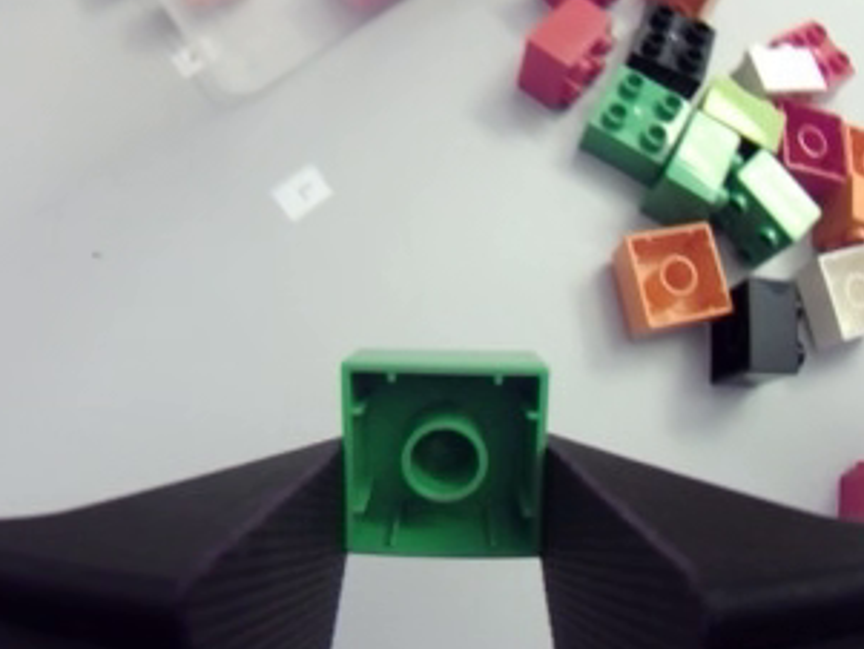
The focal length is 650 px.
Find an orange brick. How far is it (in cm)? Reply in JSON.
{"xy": [670, 265], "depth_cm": 20.7}
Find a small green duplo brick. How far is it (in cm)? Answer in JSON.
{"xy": [440, 409], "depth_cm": 10.4}
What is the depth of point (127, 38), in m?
0.255
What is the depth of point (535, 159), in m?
0.239
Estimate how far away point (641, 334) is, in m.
0.206
